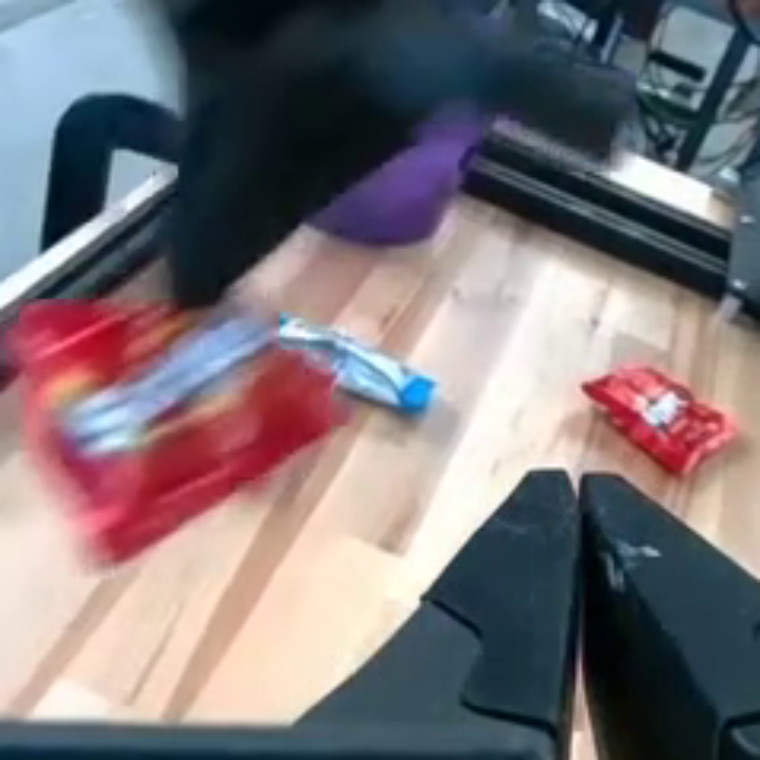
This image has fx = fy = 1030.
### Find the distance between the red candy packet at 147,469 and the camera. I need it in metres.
I'd estimate 0.255 m.

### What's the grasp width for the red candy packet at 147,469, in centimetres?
Around 6.3 cm, I'd say.

